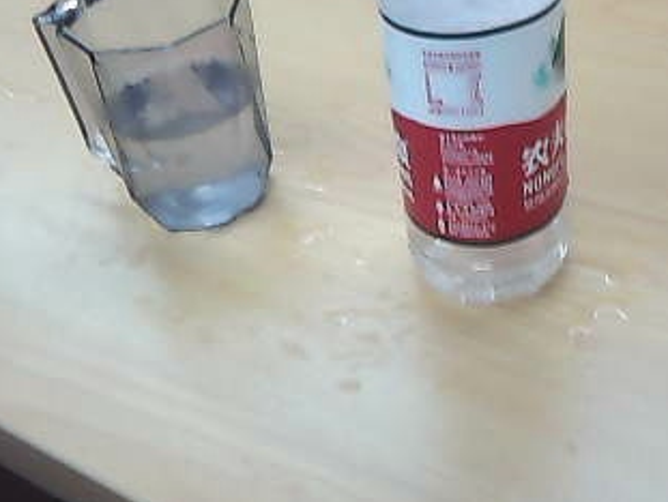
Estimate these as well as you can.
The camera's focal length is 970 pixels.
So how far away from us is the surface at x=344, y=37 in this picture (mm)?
575 mm
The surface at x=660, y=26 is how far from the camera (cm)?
53.7 cm
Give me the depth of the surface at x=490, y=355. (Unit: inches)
14.7 in
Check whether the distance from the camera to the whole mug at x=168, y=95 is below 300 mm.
nope
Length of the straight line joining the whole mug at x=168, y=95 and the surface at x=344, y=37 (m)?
0.200 m
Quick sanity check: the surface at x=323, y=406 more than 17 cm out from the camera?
yep
